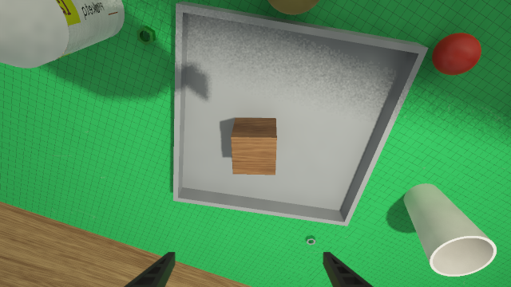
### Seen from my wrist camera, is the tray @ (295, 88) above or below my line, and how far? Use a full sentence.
The vertical component of the tray @ (295, 88)'s offset from the gripper axis, in the wrist image, is 3.4 inches up.

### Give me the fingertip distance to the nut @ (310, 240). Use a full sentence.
The nut @ (310, 240) lies roughly 14.0 inches from the fingertips.

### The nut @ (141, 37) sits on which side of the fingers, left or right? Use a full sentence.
To grasp the nut @ (141, 37), the jaws have to slide left.

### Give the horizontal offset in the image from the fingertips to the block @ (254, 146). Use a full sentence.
The left/right displacement of the block @ (254, 146) relative to the tool tip is 0.2 inches to the right.

